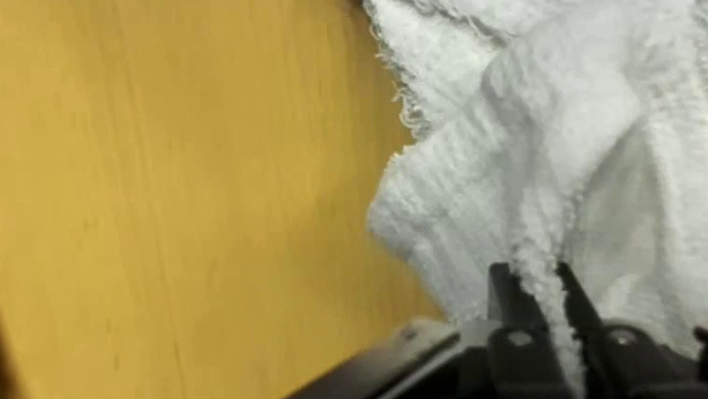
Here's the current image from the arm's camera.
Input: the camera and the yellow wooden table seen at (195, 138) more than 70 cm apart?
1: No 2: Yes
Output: 1: No
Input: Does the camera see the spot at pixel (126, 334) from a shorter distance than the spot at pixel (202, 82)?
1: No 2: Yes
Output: 1: No
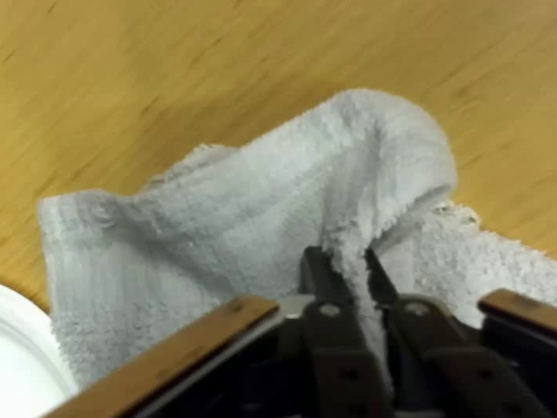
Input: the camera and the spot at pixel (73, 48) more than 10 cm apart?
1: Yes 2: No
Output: 1: Yes
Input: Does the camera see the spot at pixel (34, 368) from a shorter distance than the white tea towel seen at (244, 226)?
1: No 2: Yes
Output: 1: No
